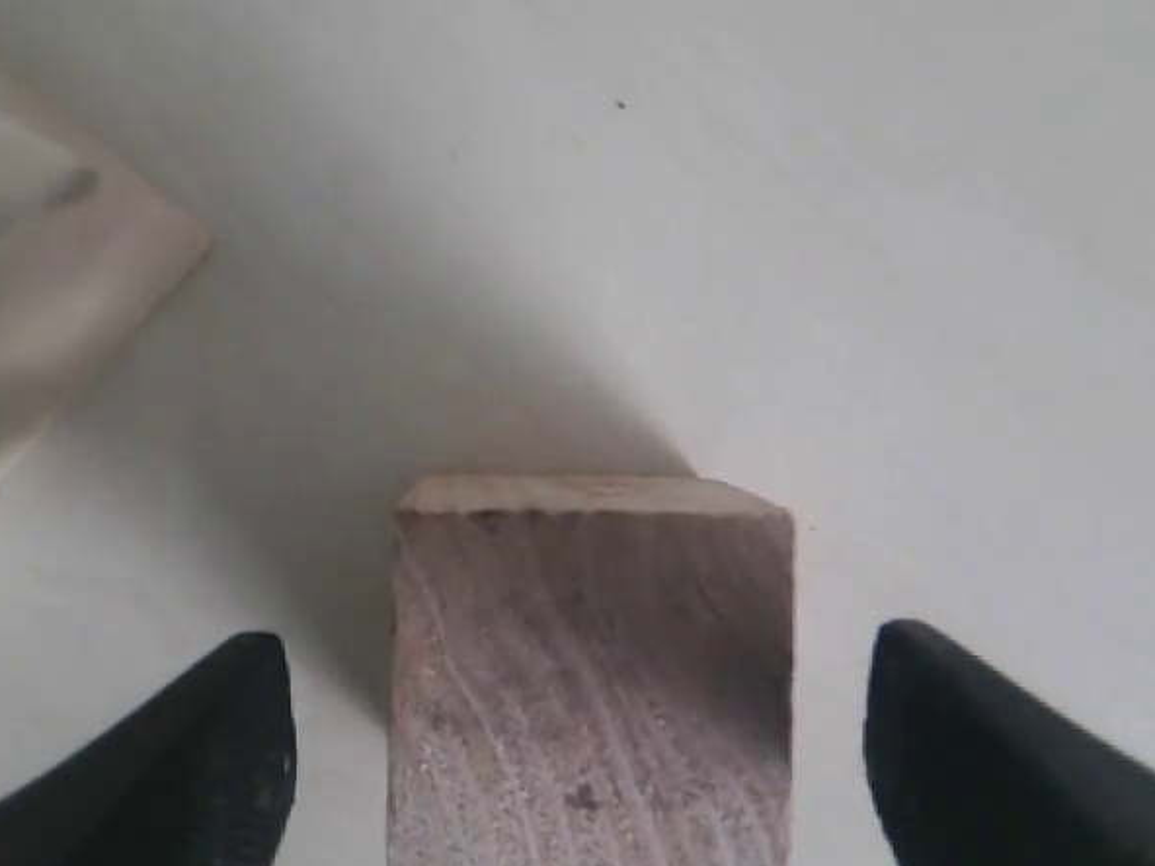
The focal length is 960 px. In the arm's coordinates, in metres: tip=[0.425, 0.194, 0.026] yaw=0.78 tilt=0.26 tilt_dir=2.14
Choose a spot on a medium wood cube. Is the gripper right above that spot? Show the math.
Medium wood cube: pixel (592, 746)
Where the gripper would land: (580, 702)
Error right in the image ≈ 0.001 m
Error up in the image ≈ -0.004 m
Image right, in the arm's axes = (cos(yaw), sin(yaw)) = (cos(0.78), sin(0.78)) = (0.711, 0.703)
Image up, in the arm's axes = (-sin(yaw), cos(yaw)) = (-0.703, 0.711)
Move = error right × image right + error up × image up = 0.001 × (0.711, 0.703) + (-0.004) × (-0.703, 0.711) = (0.004, -0.002) m
Target = tip + move = (0.425, 0.194) + (0.004, -0.002) = (0.429, 0.192) m
Distance to move = √(0.004² + (-0.002)²) = 0.004 m
Lined up (within 0.02 m)? 0.004 < 0.02, so yes
